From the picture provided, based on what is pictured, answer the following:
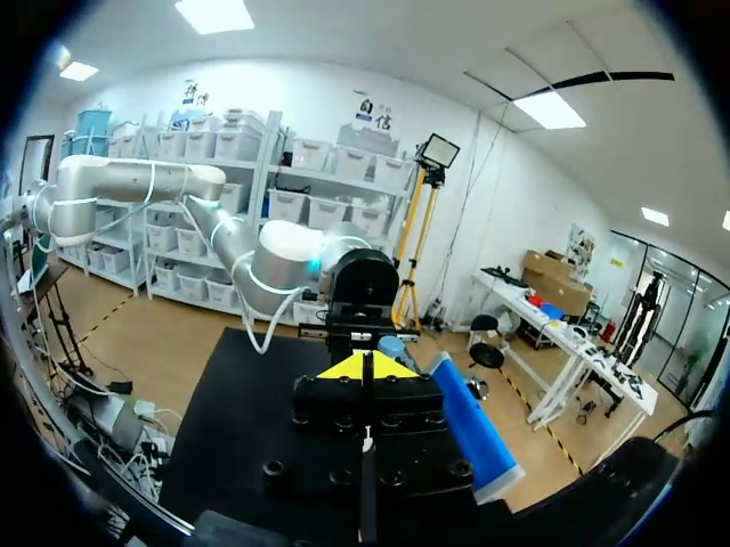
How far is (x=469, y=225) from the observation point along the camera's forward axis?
8.569 feet

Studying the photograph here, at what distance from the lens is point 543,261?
8.490ft

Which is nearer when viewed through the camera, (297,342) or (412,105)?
(297,342)

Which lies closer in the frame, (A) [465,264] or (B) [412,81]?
(B) [412,81]

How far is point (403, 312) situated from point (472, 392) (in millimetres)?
1114

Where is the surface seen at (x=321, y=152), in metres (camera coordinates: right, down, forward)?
(-0.358, -0.836, 1.609)

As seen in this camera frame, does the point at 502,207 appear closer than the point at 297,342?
No

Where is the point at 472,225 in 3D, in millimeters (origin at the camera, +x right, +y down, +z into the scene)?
(1208, -478, 2622)

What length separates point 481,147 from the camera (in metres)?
2.341

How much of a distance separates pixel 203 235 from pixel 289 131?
1919 mm

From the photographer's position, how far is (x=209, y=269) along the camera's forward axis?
6.431 ft

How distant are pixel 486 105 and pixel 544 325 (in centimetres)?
227.8

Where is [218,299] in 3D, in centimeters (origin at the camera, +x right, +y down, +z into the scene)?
(-134.3, 29.7, 182.2)

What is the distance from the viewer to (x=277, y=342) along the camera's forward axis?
2.485ft

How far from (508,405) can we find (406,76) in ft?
10.690

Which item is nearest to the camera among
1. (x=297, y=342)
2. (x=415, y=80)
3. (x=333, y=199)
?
(x=297, y=342)

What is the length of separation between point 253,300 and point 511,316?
3157 millimetres

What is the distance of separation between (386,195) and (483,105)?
172.9 centimetres

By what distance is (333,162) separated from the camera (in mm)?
1818

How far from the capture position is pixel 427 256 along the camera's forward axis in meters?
2.615

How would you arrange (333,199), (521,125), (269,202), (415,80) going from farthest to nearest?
(521,125) → (415,80) → (333,199) → (269,202)

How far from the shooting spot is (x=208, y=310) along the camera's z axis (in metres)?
1.902

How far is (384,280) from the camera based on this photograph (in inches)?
9.81
